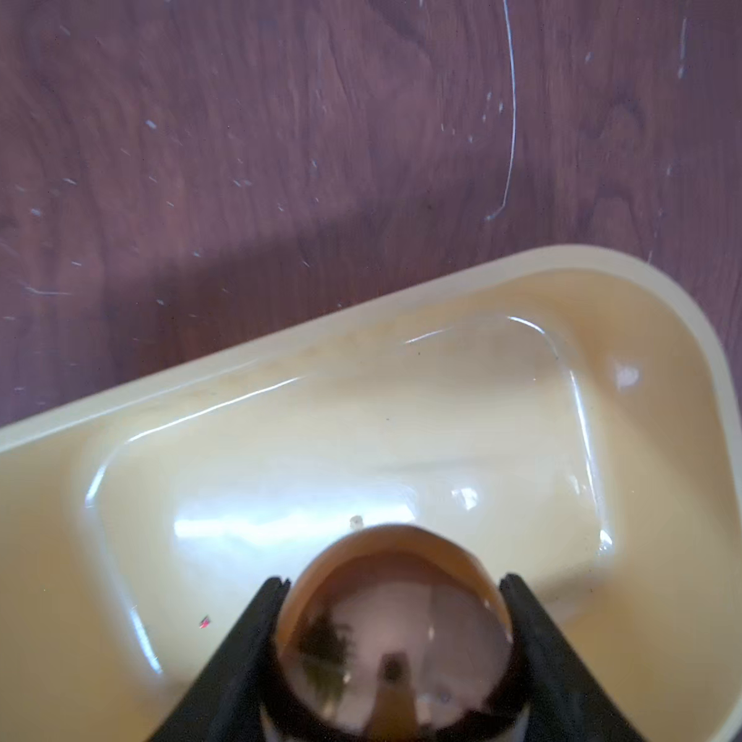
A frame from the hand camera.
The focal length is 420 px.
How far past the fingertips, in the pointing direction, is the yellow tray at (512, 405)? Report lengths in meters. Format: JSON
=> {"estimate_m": 0.088}
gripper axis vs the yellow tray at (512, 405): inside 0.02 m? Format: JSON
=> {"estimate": false}
